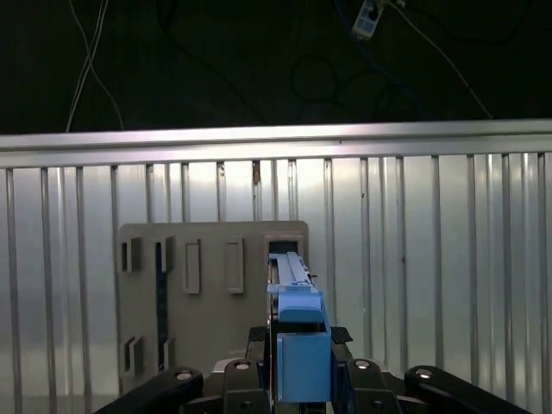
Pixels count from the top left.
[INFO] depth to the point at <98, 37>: 1220 millimeters
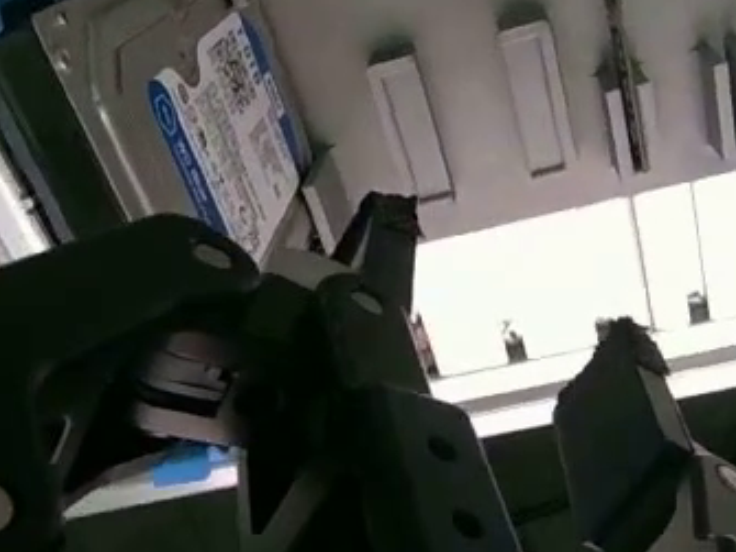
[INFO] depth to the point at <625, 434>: 128 millimeters
